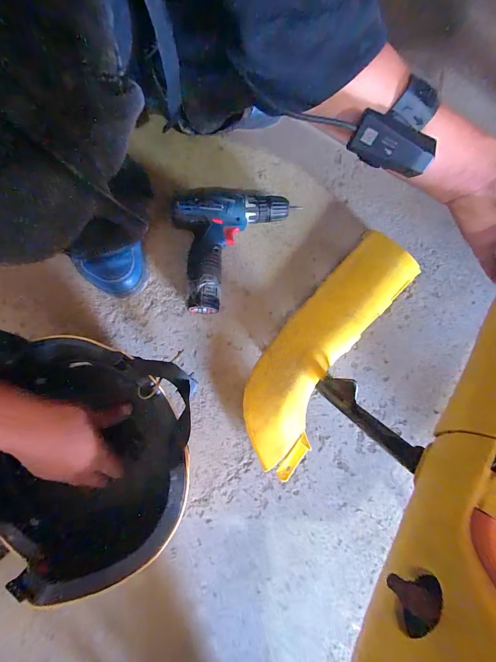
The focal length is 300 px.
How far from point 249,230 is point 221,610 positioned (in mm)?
572

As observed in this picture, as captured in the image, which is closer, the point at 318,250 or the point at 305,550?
the point at 305,550

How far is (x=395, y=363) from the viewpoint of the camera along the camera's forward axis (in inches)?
19.87

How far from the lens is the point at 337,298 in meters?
0.48

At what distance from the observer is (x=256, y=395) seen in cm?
44.6

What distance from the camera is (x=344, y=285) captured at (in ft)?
1.61

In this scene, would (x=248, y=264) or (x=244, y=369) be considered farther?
(x=248, y=264)

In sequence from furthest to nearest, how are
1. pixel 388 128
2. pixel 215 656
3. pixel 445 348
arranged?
pixel 445 348
pixel 215 656
pixel 388 128

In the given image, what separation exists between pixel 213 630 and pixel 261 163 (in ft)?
2.35

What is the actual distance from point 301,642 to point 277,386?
35.1 cm

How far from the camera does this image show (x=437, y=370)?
51.0 centimetres

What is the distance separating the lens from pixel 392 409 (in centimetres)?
48.2

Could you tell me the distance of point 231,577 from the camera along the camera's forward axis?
43.1cm

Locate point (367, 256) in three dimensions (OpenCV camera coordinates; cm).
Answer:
(19.6, -12.4, 50.3)

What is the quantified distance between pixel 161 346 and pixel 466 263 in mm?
527

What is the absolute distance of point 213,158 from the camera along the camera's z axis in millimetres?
526

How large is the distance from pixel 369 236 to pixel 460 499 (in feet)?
1.31

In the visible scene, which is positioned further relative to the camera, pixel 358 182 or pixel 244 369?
pixel 358 182

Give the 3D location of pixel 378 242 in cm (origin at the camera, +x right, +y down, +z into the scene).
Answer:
(21.7, -14.8, 51.0)

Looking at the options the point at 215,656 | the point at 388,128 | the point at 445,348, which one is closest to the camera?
the point at 388,128

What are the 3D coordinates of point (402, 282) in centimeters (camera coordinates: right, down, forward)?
(24.0, -7.6, 48.0)

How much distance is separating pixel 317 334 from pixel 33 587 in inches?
16.71

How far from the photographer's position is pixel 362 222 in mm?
525
